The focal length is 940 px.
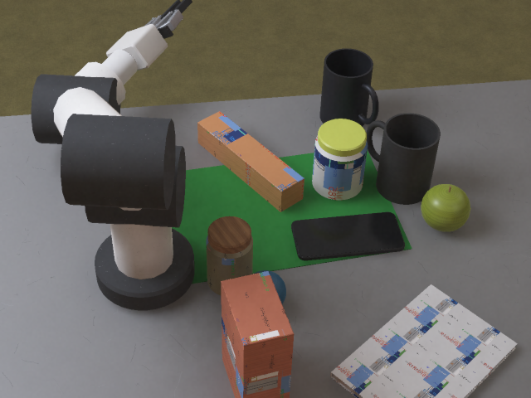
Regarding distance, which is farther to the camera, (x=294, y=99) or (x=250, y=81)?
(x=250, y=81)

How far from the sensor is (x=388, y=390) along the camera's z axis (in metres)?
1.169

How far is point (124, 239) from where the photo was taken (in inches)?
47.47

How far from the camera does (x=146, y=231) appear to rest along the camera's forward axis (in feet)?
3.915

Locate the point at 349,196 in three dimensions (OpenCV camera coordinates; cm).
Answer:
(12.6, -0.4, 141.0)

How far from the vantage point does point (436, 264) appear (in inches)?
52.50

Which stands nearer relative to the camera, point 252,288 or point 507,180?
point 252,288

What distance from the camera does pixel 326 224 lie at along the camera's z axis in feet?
4.501

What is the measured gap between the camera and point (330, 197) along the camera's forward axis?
4.627ft

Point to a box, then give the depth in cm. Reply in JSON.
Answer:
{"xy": [255, 337], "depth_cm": 104.3}

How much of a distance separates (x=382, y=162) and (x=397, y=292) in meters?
0.208

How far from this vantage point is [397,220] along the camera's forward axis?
4.533 feet

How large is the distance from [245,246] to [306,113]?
41.3 centimetres

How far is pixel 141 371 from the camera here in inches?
47.04

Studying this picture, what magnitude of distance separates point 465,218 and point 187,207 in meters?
0.407

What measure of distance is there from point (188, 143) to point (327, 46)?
1546 millimetres

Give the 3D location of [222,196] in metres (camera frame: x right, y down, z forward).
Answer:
(-0.064, -0.003, 1.419)

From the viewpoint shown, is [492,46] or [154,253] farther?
[492,46]
